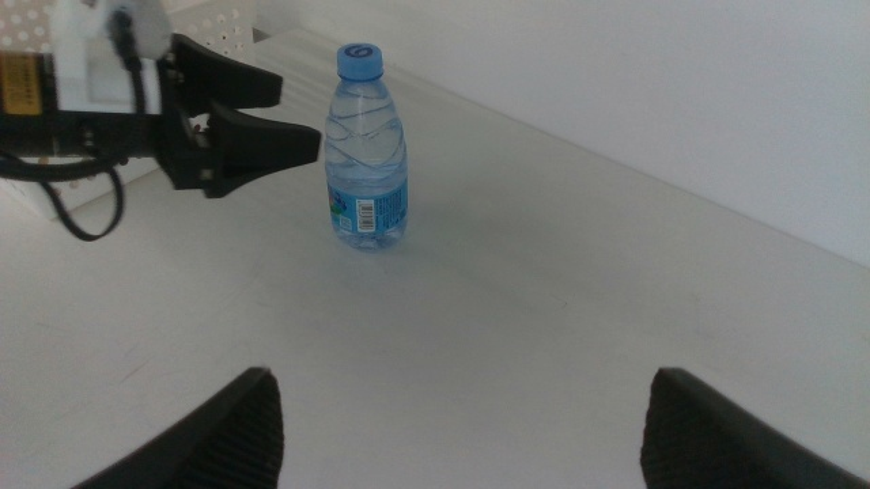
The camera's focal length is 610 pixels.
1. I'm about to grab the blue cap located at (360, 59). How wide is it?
The real-world width of the blue cap located at (360, 59) is close to 0.031 metres.
